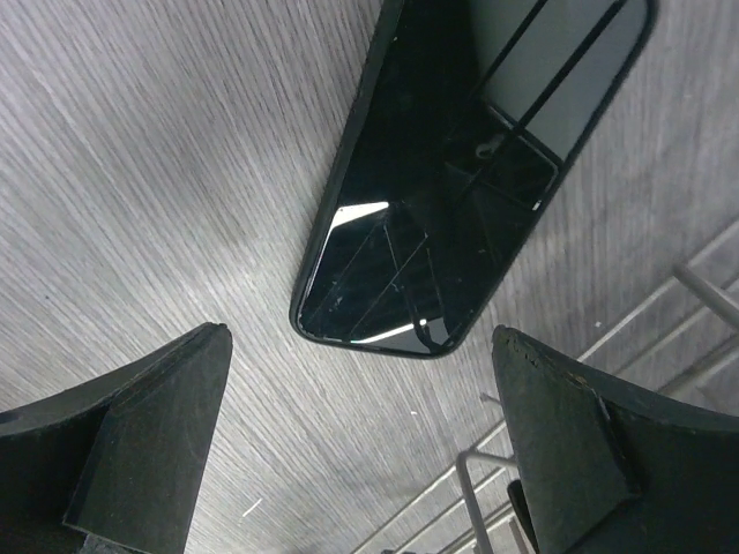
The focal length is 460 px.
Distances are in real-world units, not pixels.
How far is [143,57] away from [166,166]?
0.033 m

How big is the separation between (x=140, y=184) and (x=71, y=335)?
78mm

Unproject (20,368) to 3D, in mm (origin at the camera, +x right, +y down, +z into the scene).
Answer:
(-147, 38, 188)

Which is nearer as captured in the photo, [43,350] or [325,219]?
[325,219]

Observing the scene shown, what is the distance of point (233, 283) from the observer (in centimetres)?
17.5

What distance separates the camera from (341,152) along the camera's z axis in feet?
0.463

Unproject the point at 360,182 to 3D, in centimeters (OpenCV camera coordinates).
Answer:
(-0.3, -3.1, 14.5)

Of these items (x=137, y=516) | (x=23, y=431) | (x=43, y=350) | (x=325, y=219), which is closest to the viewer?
(x=23, y=431)

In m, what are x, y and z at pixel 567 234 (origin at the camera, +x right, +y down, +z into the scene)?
(0.078, -0.018, 0.179)

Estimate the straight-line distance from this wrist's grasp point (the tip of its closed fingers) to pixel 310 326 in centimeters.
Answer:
3.4

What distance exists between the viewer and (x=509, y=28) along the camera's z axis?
0.123 meters

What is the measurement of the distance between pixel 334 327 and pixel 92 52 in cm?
11.7

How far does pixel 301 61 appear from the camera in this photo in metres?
0.131

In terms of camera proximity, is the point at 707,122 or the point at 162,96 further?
the point at 707,122

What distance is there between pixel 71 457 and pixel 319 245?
101 millimetres

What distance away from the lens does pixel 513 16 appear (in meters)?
0.122

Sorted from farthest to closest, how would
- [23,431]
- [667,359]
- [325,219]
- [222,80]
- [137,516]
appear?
[667,359], [325,219], [222,80], [137,516], [23,431]

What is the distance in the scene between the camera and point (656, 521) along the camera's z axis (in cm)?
6.8

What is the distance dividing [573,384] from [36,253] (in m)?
0.175

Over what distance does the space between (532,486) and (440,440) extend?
0.146 metres

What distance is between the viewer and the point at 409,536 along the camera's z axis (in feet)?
1.050

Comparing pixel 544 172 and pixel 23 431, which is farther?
pixel 544 172

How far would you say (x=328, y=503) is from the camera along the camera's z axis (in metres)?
0.282

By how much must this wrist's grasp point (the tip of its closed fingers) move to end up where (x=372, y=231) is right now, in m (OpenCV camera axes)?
(0.004, -0.035, 0.007)

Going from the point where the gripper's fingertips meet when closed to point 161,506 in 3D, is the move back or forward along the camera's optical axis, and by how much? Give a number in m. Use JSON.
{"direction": "back", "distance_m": 0.051}

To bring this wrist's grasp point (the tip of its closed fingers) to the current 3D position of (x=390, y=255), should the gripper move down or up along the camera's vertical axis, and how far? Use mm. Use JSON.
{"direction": "up", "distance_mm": 27}

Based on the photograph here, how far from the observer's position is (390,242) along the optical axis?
0.160 meters
